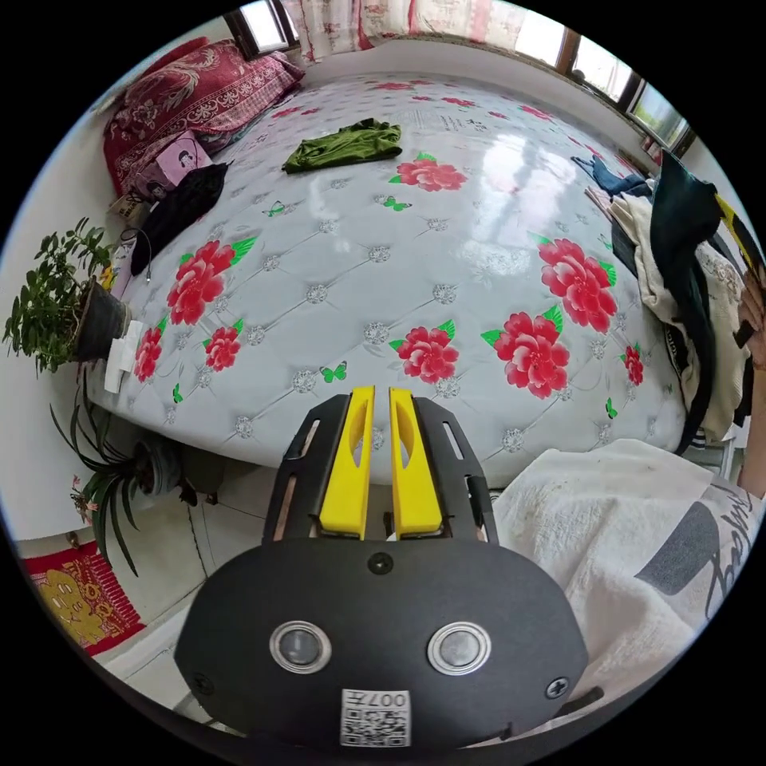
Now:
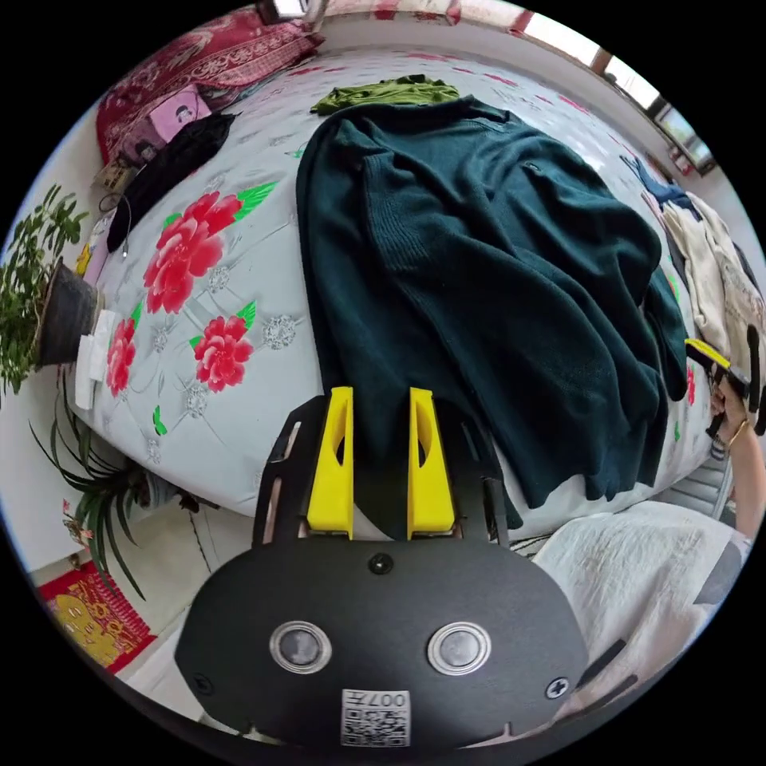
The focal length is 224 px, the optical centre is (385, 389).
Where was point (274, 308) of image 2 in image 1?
[253, 322]
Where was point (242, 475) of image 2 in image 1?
[228, 421]
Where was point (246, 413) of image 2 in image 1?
[234, 383]
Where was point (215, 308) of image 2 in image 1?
[220, 322]
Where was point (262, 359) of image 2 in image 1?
[246, 351]
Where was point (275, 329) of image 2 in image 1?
[253, 334]
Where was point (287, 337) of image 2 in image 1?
[260, 338]
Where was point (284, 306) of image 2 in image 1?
[259, 321]
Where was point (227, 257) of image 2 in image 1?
[227, 290]
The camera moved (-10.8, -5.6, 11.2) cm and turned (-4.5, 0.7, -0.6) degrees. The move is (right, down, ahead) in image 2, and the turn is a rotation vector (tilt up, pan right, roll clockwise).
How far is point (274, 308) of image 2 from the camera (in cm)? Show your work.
In image 1: (253, 322)
Lens distortion: too large to triangulate
Depth ≈ 18.5 cm
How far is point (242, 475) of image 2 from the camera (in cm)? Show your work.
In image 1: (228, 421)
Lens distortion: too large to triangulate
Depth ≈ 17.6 cm
